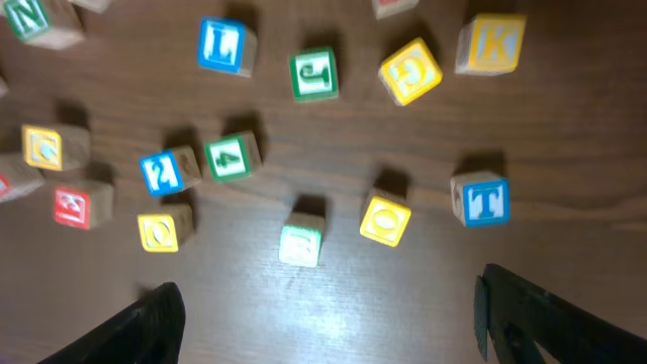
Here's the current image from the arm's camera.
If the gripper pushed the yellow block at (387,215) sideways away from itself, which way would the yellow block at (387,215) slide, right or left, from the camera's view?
right

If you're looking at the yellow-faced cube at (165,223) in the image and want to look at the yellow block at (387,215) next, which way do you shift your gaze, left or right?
right

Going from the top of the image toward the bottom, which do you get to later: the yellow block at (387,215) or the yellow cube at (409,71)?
the yellow block

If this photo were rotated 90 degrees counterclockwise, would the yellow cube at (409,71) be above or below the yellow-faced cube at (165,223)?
above

